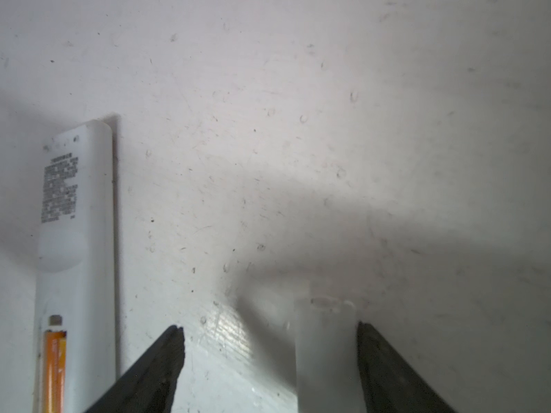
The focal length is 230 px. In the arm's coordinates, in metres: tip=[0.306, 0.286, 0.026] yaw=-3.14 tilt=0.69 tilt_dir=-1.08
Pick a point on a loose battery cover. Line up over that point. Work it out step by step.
Loose battery cover: pixel (327, 340)
Going straight down, the gripper lands at: (279, 322)
Error right in the picture ≈ 0.023 m
Error up in the picture ≈ -0.003 m
Picture right, in the arm's axes = (cos(yaw), sin(yaw)) = (cos(-3.14), sin(-3.14)) = (-1.000, -0.002)
Picture up, in the arm's axes = (-sin(yaw), cos(yaw)) = (0.002, -1.000)
Move = error right × picture right + error up × picture up = 0.023 × (-1.000, -0.002) + (-0.003) × (0.002, -1.000) = (-0.023, 0.003) m
Goal = tip + move = (0.306, 0.286) + (-0.023, 0.003) = (0.283, 0.289) m
Distance to move = √((-0.023)² + 0.003²) = 0.023 m
Already lined up (within 0.02 m)? 0.023 ≥ 0.02, so no
